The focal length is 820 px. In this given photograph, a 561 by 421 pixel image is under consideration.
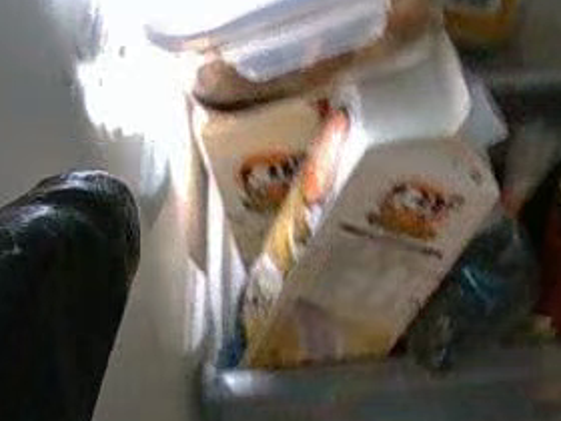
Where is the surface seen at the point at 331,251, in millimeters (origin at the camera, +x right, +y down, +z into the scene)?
(24, 19, 378)

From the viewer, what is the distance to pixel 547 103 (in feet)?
1.28

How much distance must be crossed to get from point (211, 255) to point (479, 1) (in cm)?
21.3

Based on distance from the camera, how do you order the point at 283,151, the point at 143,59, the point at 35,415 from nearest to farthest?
the point at 35,415, the point at 143,59, the point at 283,151

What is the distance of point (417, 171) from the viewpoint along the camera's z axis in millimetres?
344

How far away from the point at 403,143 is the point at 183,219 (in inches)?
5.48

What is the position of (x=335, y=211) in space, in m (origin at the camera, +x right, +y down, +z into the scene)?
(0.025, 0.000, 0.361)

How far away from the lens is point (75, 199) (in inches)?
3.52

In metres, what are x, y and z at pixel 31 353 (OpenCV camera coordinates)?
(-0.022, 0.012, 0.073)

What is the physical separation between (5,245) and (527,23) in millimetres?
388

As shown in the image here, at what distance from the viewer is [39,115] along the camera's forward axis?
24.8 centimetres

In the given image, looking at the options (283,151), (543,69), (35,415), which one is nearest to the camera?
(35,415)

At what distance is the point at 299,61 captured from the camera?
1.108 ft

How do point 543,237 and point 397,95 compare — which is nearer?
point 397,95

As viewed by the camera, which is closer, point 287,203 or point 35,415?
point 35,415

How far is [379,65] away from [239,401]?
19.4 centimetres

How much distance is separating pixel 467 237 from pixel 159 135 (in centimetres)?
14.8

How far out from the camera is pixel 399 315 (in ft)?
1.33

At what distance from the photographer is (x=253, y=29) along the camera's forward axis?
327 mm

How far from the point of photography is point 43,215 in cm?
8.3

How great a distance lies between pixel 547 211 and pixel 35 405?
1.212 feet

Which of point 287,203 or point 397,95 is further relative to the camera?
point 287,203

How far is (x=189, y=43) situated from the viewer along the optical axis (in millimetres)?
333
